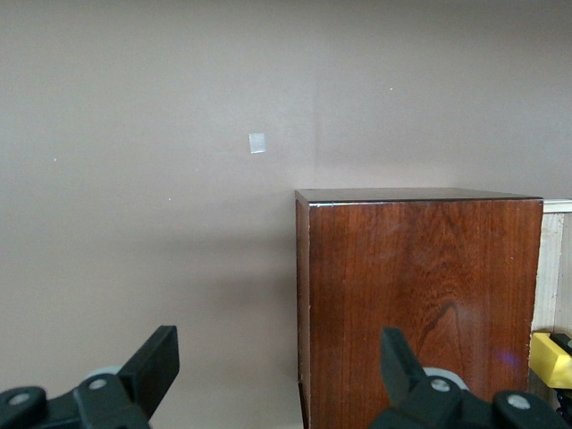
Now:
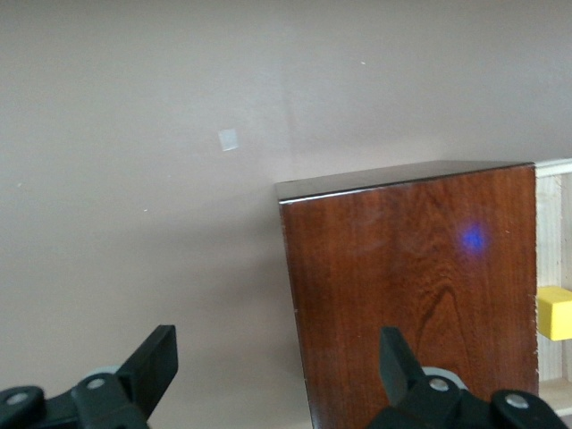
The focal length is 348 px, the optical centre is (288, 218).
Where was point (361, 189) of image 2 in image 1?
[383, 202]
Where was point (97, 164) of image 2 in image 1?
[131, 151]
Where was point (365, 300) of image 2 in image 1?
[374, 305]
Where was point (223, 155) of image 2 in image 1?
[251, 157]
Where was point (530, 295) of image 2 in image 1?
[527, 320]
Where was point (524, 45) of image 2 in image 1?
[541, 91]
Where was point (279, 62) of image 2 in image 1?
[314, 78]
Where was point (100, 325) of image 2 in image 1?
[110, 304]
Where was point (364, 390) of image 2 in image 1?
[362, 390]
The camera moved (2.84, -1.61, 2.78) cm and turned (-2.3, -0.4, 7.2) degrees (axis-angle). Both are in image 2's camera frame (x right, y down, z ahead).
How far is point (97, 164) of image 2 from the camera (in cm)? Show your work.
Match in image 1: (131, 151)
Lens distortion: small
Without the rotation = (131, 151) rotated by (2.3, 0.4, -7.2) degrees = (125, 157)
Shift in x = 125 - 97 = 28 px
Pixels from centre = 125 - 288 = -163 px
Depth = (focal length × move right - pixels from centre × move ahead) / shift = (348 × 2.84 - (-163) × 2.78) / 28 = (988.32 - (-453.14)) / 28 = 1441.46 / 28 = 51.5 cm
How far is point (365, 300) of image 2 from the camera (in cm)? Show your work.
Match in image 1: (374, 305)
Lens distortion: small
Without the rotation = (374, 305) rotated by (2.3, 0.4, -7.2) degrees = (385, 279)
Shift in y = 279 - 300 = -21 px
Pixels from centre = 279 - 218 = 61 px
Depth = (focal length × move down - pixels from centre × move ahead) / shift = (348 × (-1.61) - 61 × 2.78) / (-21) = (-560.28 - 169.58) / (-21) = -729.86 / (-21) = 34.8 cm
